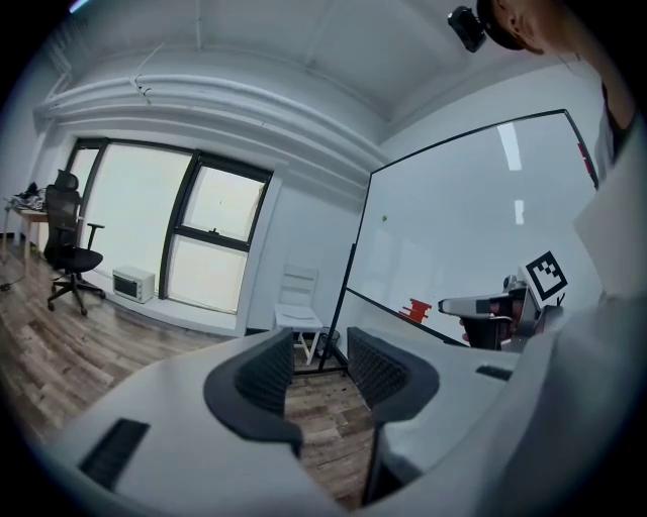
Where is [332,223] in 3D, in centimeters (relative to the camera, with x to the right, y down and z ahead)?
(10.8, -34.1, 166.7)

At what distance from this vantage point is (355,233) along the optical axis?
178.4cm

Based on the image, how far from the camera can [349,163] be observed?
149.2cm

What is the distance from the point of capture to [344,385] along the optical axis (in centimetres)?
106.8

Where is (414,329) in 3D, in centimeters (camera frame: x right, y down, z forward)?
(60.1, 49.1, 84.6)

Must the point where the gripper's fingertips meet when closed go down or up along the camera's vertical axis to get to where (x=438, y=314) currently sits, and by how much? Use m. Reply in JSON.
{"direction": "down", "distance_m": 0.183}

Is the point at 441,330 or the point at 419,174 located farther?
the point at 419,174

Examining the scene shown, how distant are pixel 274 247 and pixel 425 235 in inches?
49.50

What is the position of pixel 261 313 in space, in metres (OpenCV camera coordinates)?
(-0.624, 0.608, 1.448)

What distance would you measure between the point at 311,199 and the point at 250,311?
132.3 cm

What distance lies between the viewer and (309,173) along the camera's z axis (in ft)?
5.023

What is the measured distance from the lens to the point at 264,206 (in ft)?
4.485

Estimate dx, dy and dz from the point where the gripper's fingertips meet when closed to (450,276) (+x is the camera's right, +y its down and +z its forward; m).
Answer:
(0.489, 0.032, 0.380)

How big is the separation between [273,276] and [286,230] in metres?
0.472

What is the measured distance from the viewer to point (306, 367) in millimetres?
1216

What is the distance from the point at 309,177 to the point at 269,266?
1024 mm

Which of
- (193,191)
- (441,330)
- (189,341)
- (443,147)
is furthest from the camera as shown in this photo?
(193,191)

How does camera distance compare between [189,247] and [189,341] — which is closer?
[189,341]

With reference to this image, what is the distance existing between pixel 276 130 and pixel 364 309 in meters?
1.876

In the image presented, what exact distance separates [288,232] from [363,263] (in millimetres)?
843

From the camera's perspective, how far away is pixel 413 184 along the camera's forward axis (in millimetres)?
731

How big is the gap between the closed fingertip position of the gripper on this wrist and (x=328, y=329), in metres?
1.645

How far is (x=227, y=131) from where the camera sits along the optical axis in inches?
45.32

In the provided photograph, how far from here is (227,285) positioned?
5.109 ft

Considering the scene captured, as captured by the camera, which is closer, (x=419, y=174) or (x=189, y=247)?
(x=419, y=174)

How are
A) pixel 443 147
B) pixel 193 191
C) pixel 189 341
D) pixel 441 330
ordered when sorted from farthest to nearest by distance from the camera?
pixel 193 191
pixel 189 341
pixel 443 147
pixel 441 330

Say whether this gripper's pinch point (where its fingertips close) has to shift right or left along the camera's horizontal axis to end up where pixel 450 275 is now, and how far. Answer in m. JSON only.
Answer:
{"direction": "right", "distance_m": 0.489}
